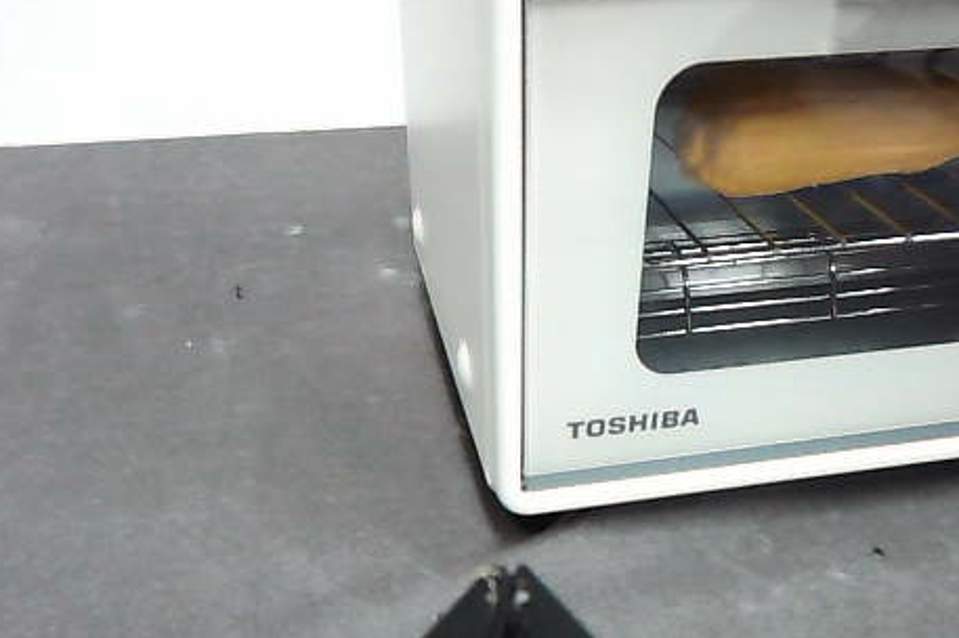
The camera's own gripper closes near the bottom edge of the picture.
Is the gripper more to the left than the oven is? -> yes
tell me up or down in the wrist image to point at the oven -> up
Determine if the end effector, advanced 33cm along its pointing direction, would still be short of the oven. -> no
